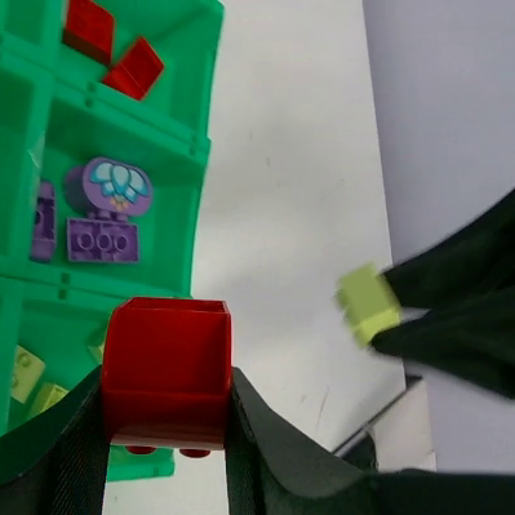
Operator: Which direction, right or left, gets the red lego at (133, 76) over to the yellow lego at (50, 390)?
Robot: Left.
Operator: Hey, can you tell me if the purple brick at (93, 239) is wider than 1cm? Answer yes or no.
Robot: Yes.
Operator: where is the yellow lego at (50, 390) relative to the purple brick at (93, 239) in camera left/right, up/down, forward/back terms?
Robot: Left 2.8cm / down 11.0cm / back 1.3cm.
